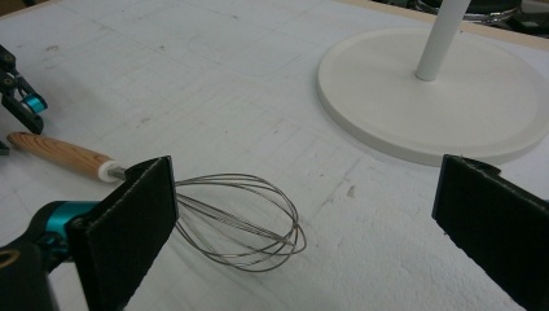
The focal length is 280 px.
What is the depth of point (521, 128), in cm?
22.0
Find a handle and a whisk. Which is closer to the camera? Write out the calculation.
Handle: at (73, 157), depth ≈ 21.8 cm
Whisk: at (249, 246), depth ≈ 17.6 cm
Comparison: 17.6 < 21.8
Closer: whisk
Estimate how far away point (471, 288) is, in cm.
15.3
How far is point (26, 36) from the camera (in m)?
0.410
